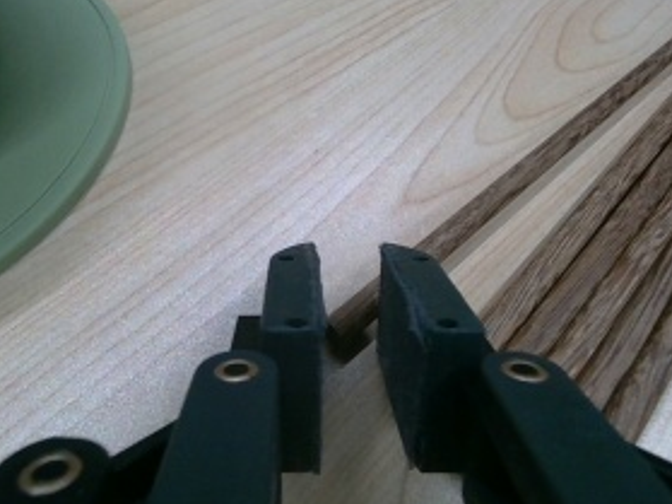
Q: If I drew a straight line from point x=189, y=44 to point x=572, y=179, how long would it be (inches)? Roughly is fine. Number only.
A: 5
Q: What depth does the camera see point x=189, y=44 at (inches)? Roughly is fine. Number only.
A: 6
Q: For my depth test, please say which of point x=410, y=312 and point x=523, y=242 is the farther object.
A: point x=523, y=242
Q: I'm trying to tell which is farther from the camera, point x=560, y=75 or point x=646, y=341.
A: point x=560, y=75
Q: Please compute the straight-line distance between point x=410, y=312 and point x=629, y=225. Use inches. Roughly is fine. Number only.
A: 3
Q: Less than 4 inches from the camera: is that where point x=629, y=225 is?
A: nope
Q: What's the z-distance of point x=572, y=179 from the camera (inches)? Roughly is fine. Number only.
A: 6
